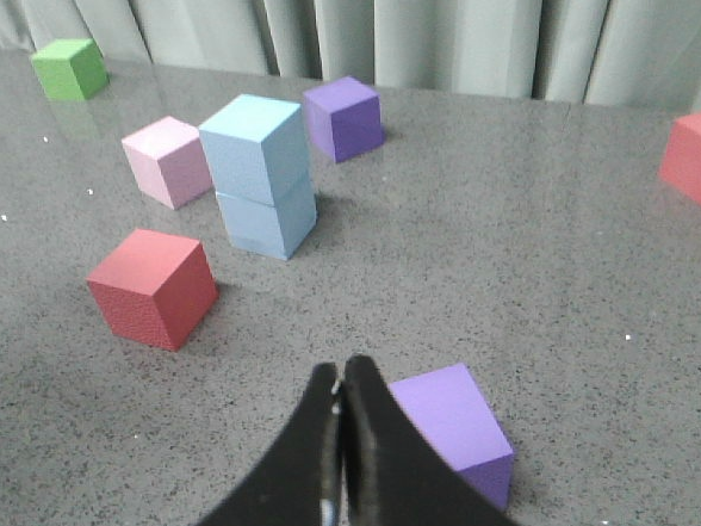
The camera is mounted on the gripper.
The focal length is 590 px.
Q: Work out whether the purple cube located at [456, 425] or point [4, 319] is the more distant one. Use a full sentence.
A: Seen from the camera, of the purple cube located at [456, 425] and point [4, 319] the further one is point [4, 319].
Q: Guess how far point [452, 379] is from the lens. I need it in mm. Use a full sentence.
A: The distance between the lens and point [452, 379] is 332 mm.
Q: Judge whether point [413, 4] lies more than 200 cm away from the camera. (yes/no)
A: No
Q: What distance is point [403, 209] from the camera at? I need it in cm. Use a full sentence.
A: The estimated depth of point [403, 209] from the camera is 55.5 cm.
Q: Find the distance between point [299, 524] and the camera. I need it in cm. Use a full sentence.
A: Point [299, 524] has a depth from the camera of 6.4 cm.
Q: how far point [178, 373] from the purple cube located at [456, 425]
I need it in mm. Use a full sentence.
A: Point [178, 373] and the purple cube located at [456, 425] sit about 216 mm from each other.
